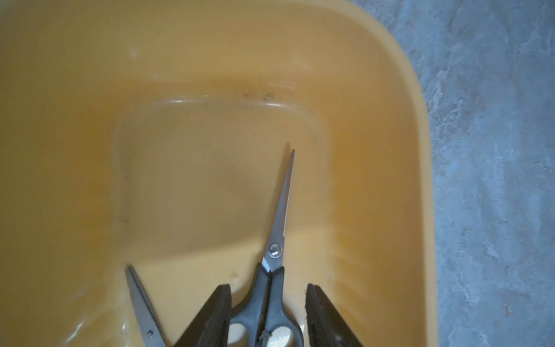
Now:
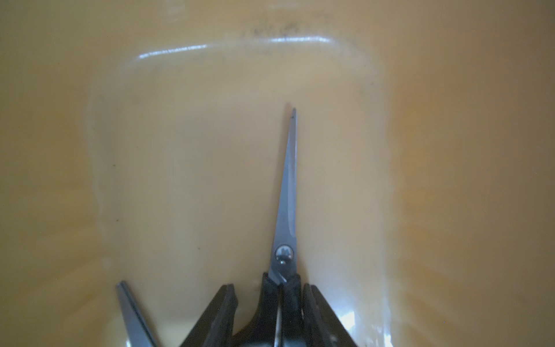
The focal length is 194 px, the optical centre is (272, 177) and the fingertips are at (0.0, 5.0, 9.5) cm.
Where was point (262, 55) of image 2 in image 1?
[249, 110]
